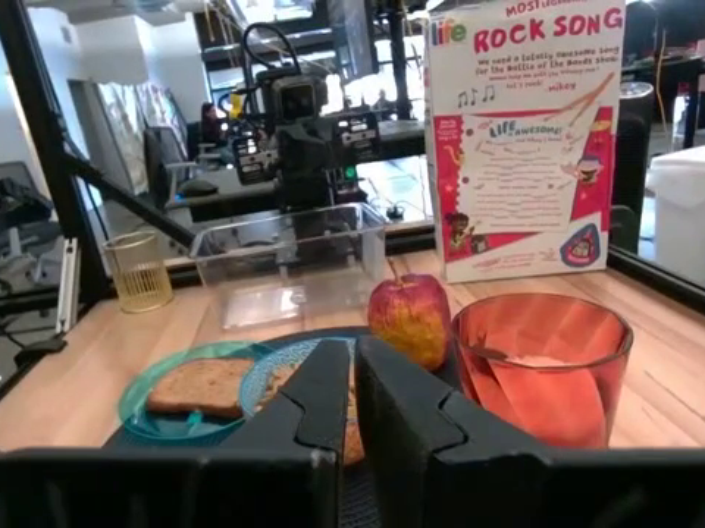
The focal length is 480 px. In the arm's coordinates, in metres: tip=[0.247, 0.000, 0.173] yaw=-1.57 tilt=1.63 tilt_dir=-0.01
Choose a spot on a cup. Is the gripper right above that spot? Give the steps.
Cup: pixel (545, 343)
Going straight down, the gripper lands: below the image
Offset right in the image ≈ 0.121 m
Offset up in the image ≈ 0.164 m
Image right, in the arm's axes = (cos(yaw), sin(yaw)) = (cos(-1.57), sin(-1.57)) = (0.001, -1.000)
Image up, in the arm's axes = (-sin(yaw), cos(yaw)) = (1.000, 0.001)
Move = offset right × image right + offset up × image up = 0.121 × (0.001, -1.000) + 0.164 × (1.000, 0.001) = (0.164, -0.121) m
Target = tip + move = (0.247, 0.000) + (0.164, -0.121) = (0.411, -0.121) m
Length of the move = √(0.164² + (-0.121)²) = 0.204 m
Lined up (within 0.02 m)? 0.204 ≥ 0.02, so no
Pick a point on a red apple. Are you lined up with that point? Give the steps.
Red apple: pixel (409, 308)
Going straight down, the gripper lands: below the image
Offset right in the image ≈ 0.058 m
Offset up in the image ≈ 0.278 m
Image right, in the arm's axes = (cos(yaw), sin(yaw)) = (cos(-1.57), sin(-1.57)) = (0.001, -1.000)
Image up, in the arm's axes = (-sin(yaw), cos(yaw)) = (1.000, 0.001)
Move = offset right × image right + offset up × image up = 0.058 × (0.001, -1.000) + 0.278 × (1.000, 0.001) = (0.278, -0.058) m
Target = tip + move = (0.247, 0.000) + (0.278, -0.058) = (0.525, -0.058) m
Length of the move = √(0.278² + (-0.058)²) = 0.284 m
Lined up (within 0.02 m)? 0.284 ≥ 0.02, so no
